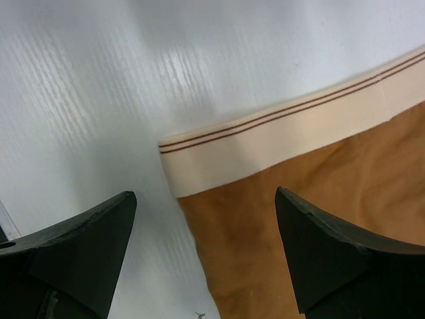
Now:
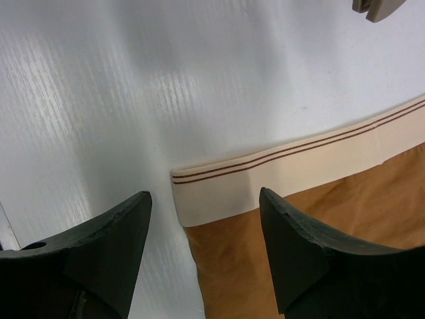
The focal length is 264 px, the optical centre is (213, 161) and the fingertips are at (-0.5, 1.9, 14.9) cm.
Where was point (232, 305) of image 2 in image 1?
[236, 276]
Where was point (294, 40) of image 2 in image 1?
out of view
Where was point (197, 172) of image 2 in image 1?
[185, 139]
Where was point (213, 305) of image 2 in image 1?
[215, 277]
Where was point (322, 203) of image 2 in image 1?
[324, 166]
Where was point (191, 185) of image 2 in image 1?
[180, 152]
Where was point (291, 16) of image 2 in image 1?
out of view
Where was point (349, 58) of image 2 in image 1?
[345, 6]
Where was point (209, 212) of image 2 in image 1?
[202, 181]
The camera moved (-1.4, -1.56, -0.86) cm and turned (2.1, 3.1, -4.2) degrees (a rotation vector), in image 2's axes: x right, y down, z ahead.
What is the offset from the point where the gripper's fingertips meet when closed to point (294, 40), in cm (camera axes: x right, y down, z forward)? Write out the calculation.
Same point in image 1: out of view, so can't triangulate
Depth by eye ~ 17.2 cm
Right of the camera = (x - centre x) * depth / focal length = (294 - 213) * 17.2 / 264 = 5.3 cm
Down from the camera = (y - centre y) * depth / focal length = (40 - 161) * 17.2 / 264 = -7.9 cm
Offset = (right, down, depth) - fingertips = (5.3, -7.9, 17.2) - (-0.5, 1.9, 14.9) = (5.8, -9.8, 2.3) cm
Between the fingers? no
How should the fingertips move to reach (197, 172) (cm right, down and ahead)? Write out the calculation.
Same point in image 1: (185, 139)
Lens distortion: small
Corrected for the turn = (185, 139) rotated by (-2.1, -3.1, 4.2) degrees = (172, 146)
Disparity in y = 146 - 172 = -26 px
Pixels from centre = 146 - 161 = -15 px
Depth = (focal length * move down - pixels from centre * move ahead) / disparity = (264 * (-1.56) - (-15) * (-0.86)) / (-26) = (-411.84 - 12.9) / (-26) = -424.74 / (-26) = 16.3 cm
Right of the camera = (x - centre x) * depth / focal length = (197 - 213) * 16.3 / 264 = -1.0 cm
Down from the camera = (y - centre y) * depth / focal length = (172 - 161) * 16.3 / 264 = 0.7 cm
Offset = (right, down, depth) - fingertips = (-1.0, 0.7, 16.3) - (-0.5, 1.9, 14.9) = (-0.5, -1.2, 1.4) cm
Between the fingers? no
